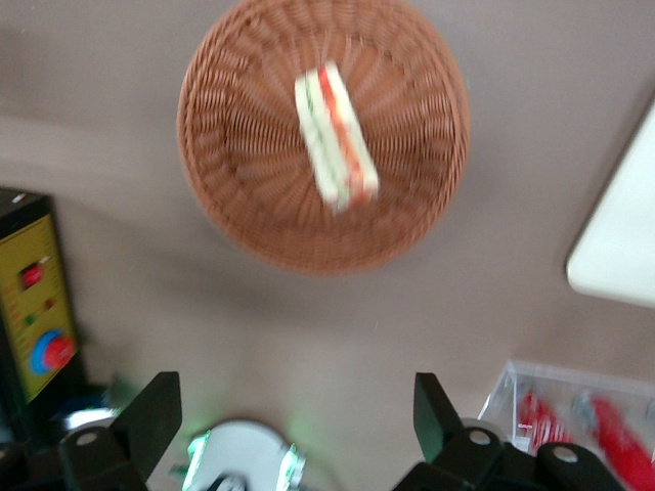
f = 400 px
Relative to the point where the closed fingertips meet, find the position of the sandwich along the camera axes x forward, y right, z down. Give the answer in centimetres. (19.6, 1.7, -15.8)
